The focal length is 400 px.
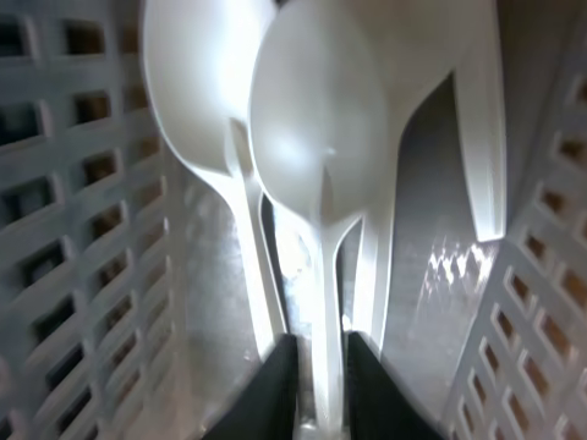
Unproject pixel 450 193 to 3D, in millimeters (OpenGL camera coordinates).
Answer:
(48, 8, -119)

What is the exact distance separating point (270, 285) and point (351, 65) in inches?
3.13

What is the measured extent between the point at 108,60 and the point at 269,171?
0.139 ft

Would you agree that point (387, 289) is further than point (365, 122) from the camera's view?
Yes

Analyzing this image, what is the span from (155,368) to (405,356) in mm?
89

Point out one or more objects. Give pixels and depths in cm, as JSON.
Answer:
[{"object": "top spoon", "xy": [319, 159], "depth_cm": 9.6}]

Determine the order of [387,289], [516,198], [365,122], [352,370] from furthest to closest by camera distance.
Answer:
[387,289] > [516,198] > [365,122] > [352,370]

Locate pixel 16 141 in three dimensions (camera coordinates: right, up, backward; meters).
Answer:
(-0.046, 0.013, -0.069)

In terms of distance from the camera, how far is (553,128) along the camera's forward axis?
10.2 centimetres

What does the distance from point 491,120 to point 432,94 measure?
0.02 metres

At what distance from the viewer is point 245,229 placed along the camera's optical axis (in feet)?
0.42

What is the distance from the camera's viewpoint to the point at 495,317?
12.3 cm

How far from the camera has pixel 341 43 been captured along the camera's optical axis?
88mm

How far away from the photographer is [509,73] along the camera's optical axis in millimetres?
102

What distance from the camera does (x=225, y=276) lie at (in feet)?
0.47

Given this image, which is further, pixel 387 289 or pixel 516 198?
pixel 387 289

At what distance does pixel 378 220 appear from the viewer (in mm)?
122

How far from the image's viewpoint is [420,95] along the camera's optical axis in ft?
0.33
